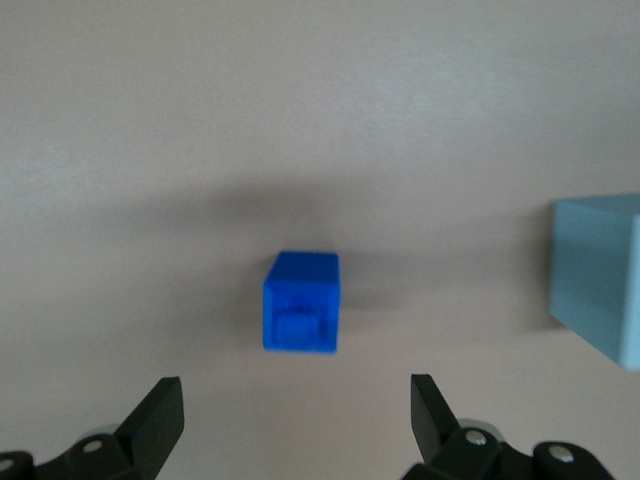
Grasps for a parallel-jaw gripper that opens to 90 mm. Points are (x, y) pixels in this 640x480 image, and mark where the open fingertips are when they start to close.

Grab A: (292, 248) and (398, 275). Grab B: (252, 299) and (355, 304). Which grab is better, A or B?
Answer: B

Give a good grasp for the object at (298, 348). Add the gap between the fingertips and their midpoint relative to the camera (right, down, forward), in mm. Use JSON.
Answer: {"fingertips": [[253, 299], [354, 303]], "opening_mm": 68, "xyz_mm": [-14, 41, 260]}

